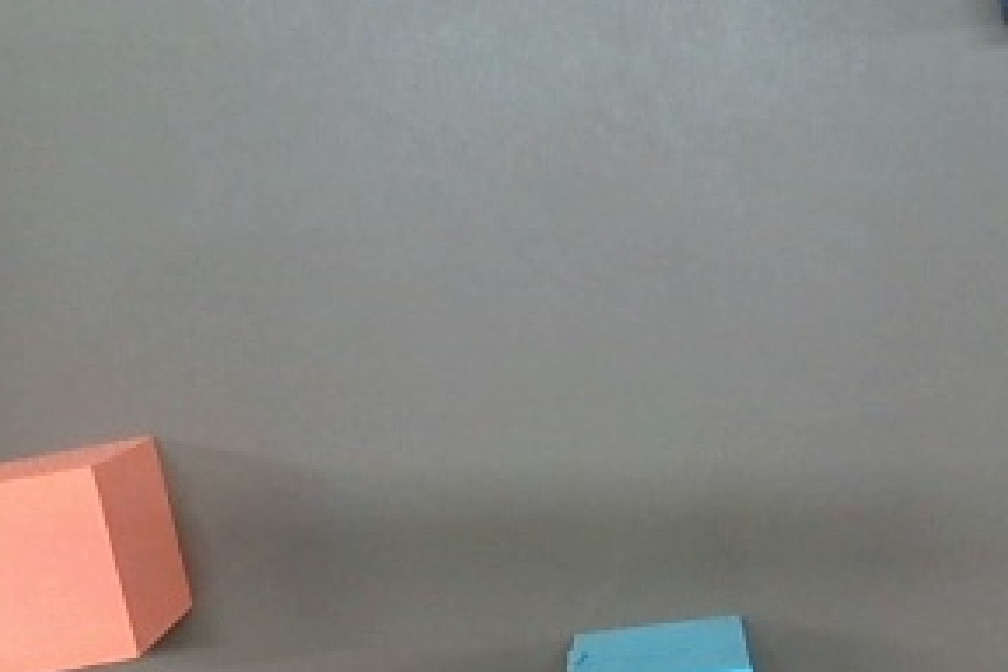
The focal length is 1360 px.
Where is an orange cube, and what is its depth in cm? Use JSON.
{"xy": [50, 551], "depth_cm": 41.6}
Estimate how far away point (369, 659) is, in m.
0.49
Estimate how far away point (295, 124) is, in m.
0.45
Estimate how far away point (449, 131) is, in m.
0.45
